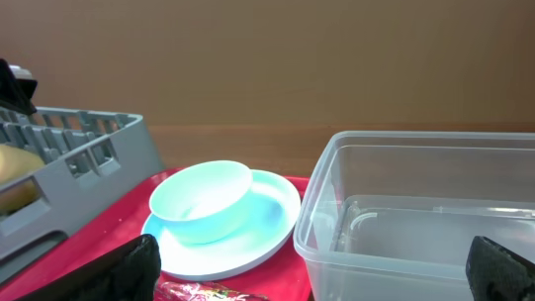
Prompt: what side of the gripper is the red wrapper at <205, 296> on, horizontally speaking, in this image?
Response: Left

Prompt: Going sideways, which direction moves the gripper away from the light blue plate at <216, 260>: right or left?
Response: Right

